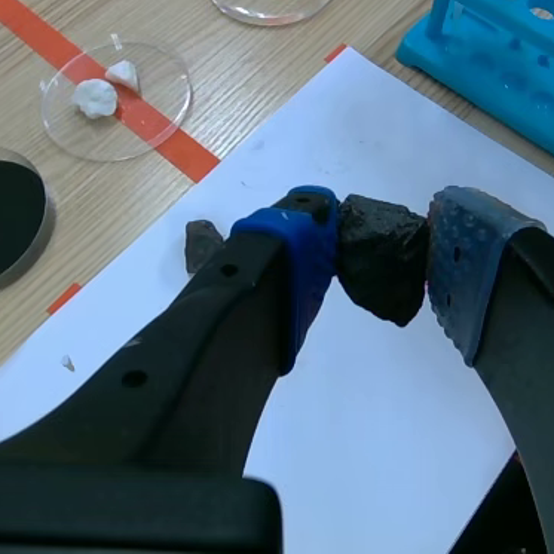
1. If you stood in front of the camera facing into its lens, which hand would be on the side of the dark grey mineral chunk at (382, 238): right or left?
left
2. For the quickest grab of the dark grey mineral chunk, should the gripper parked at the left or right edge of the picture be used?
right
